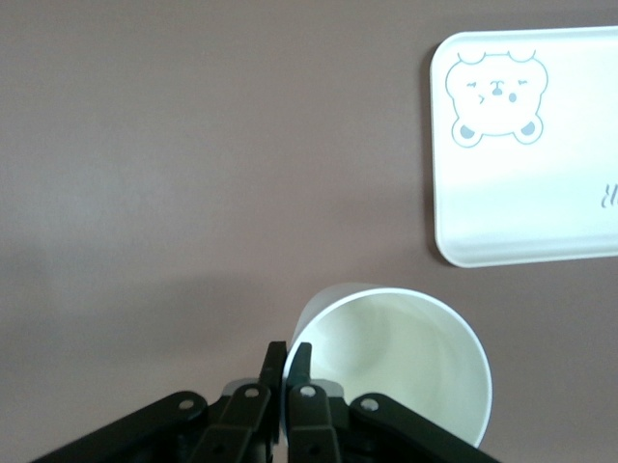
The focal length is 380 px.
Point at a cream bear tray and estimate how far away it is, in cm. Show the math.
Pixel: (524, 100)
Endpoints: (523, 31), (530, 262)
Size in the image = √((530 - 523)² + (262 - 31)²) = 231 px
Physical size ≈ 22.3 cm
Distance = focal length × physical size / size in the image = 380 × 22.3 / 231 = 36.7 cm
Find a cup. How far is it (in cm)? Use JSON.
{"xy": [396, 342], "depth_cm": 20.6}
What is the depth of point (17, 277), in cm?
35.5
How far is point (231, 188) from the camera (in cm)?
35.8
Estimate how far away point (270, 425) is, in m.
0.122
